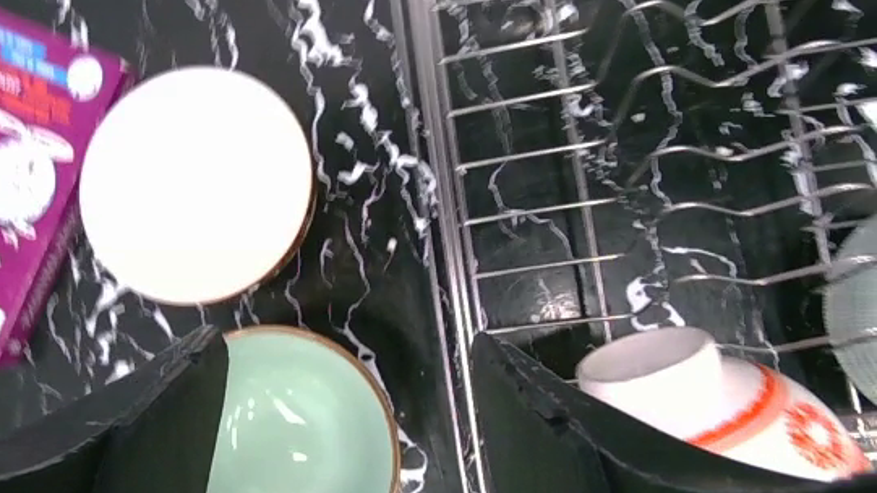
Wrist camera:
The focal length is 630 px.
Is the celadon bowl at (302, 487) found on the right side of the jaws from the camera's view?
no
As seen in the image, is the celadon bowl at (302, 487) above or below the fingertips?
below
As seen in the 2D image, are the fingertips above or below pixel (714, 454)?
above
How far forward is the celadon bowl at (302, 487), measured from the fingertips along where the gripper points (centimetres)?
3.4
